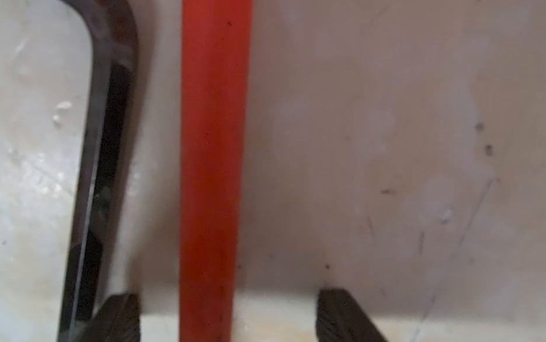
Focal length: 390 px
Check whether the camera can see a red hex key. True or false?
True.

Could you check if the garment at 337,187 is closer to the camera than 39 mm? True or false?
No garment in this image.

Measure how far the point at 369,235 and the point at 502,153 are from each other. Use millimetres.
33 mm.

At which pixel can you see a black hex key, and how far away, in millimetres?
107,119, 81 mm

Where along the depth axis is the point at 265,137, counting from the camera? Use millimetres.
88 mm.

